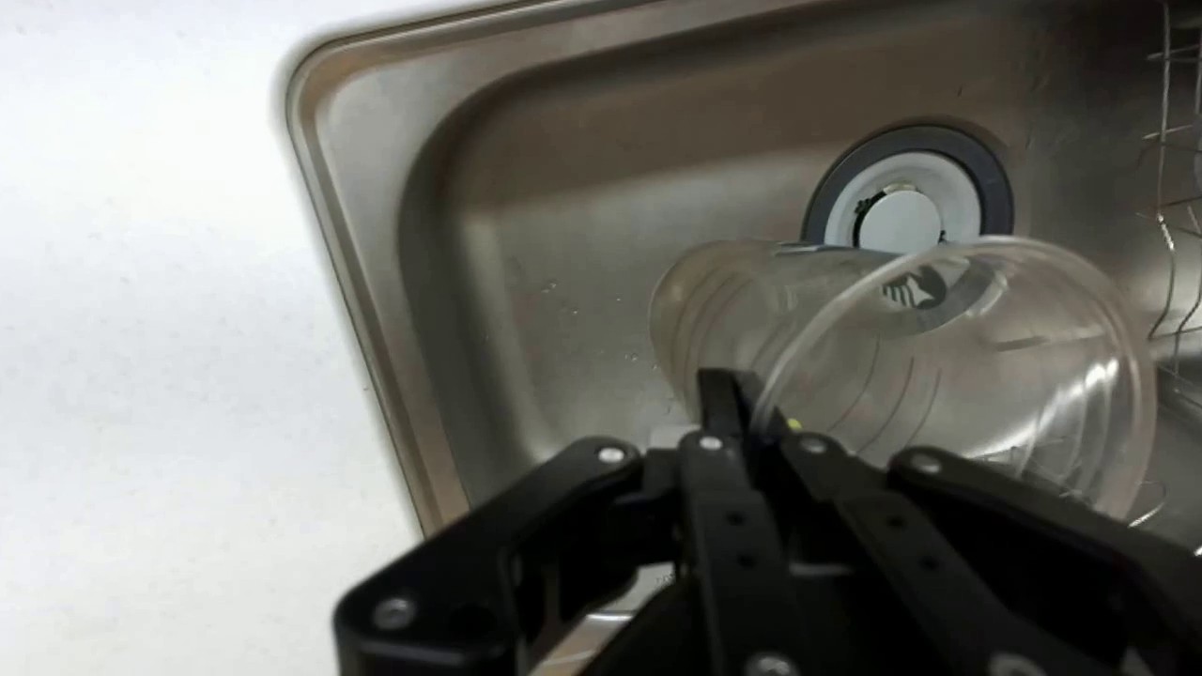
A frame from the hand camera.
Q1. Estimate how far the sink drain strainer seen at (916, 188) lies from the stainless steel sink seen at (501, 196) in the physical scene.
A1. Straight line: 36.0 cm.

